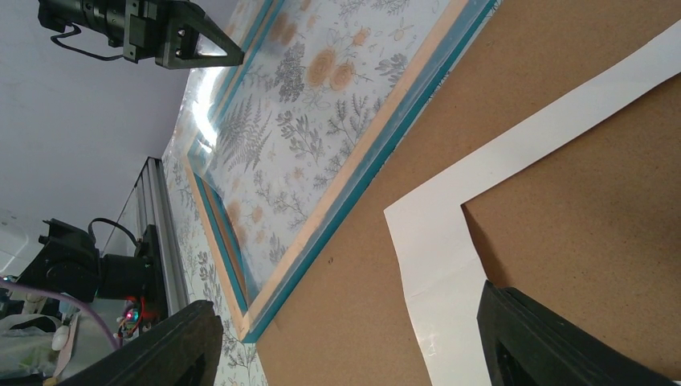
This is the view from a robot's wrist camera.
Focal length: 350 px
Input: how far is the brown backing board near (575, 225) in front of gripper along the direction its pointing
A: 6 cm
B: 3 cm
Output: A
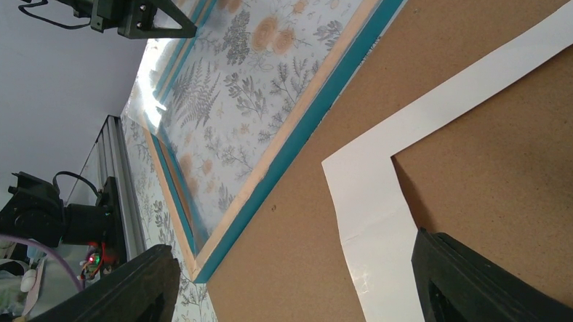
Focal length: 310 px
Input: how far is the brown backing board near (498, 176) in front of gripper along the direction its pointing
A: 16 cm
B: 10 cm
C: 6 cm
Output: C
